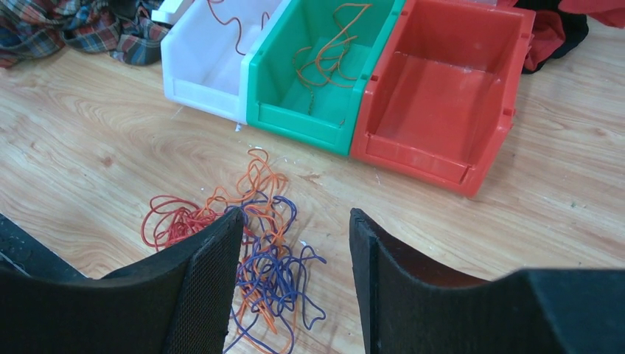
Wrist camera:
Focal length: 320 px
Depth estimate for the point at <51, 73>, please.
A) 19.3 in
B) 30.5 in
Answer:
A
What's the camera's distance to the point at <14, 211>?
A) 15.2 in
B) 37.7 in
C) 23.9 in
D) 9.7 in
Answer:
A
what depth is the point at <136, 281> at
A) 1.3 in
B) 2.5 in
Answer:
B
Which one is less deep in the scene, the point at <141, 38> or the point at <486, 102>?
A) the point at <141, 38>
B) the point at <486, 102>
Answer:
B
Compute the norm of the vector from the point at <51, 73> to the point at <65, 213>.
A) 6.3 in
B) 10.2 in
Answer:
B
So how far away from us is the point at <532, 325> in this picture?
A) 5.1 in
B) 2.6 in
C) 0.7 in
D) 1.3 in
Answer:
D
